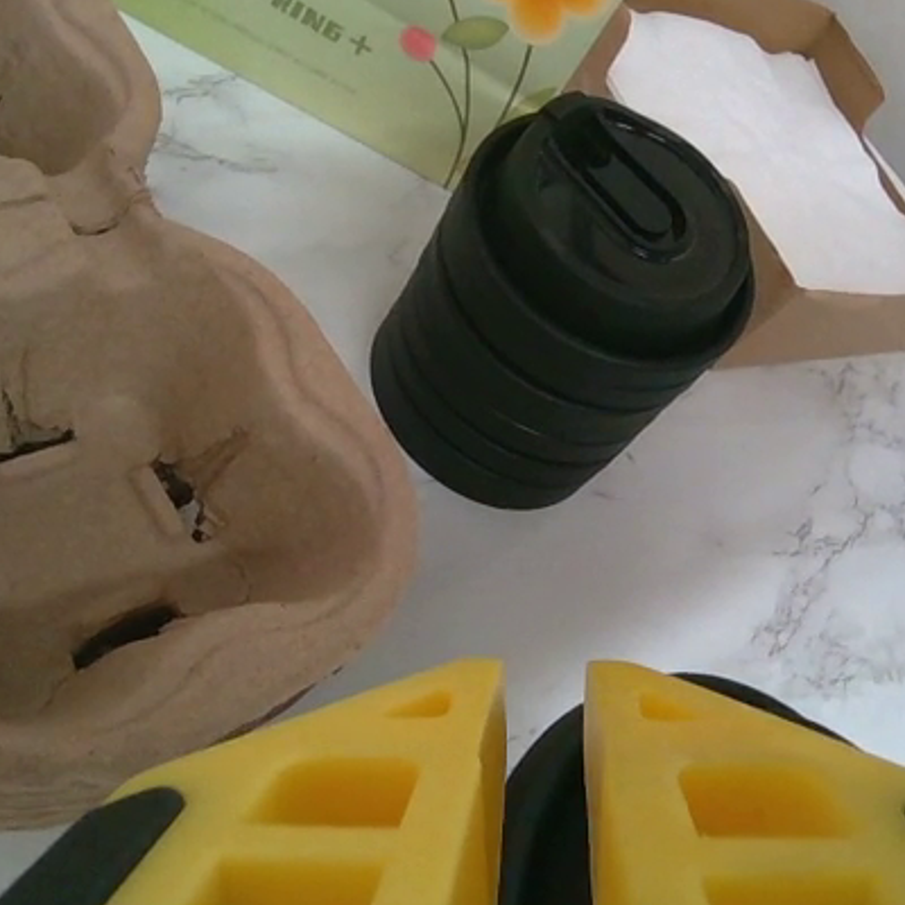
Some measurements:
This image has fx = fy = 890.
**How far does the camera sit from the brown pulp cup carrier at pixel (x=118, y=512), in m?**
Relative to the camera, the brown pulp cup carrier at pixel (x=118, y=512) sits at a depth of 0.191 metres.

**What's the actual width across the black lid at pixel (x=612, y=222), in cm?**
The black lid at pixel (x=612, y=222) measures 7.2 centimetres across.

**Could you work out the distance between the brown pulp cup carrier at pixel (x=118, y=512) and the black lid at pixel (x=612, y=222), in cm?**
From the brown pulp cup carrier at pixel (x=118, y=512) to the black lid at pixel (x=612, y=222) it is 13.6 centimetres.

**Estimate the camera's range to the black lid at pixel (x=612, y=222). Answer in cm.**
The camera sees the black lid at pixel (x=612, y=222) at a depth of 22.8 centimetres.

